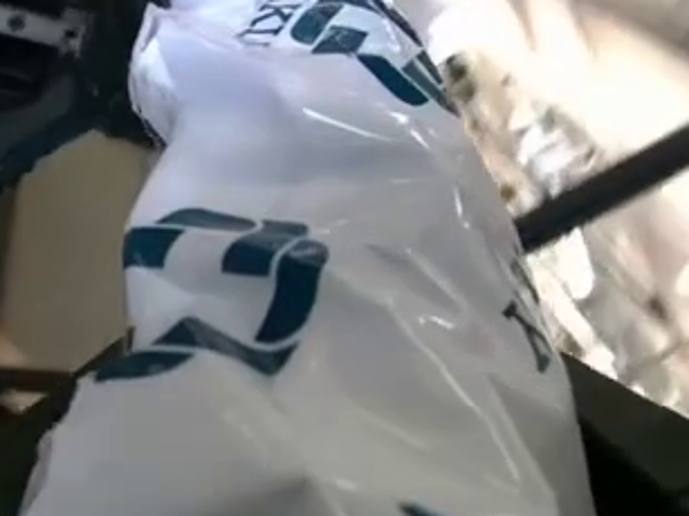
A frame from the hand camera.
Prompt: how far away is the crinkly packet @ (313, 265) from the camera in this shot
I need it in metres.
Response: Around 0.07 metres

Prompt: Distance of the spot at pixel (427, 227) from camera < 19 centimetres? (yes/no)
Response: Yes

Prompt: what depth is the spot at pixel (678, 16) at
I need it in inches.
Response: Around 109 inches

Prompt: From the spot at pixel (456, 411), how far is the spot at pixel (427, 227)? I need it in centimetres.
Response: Around 2 centimetres

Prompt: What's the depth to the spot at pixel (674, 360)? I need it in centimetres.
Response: Around 379 centimetres

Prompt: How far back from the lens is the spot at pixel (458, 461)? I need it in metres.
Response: Around 0.07 metres

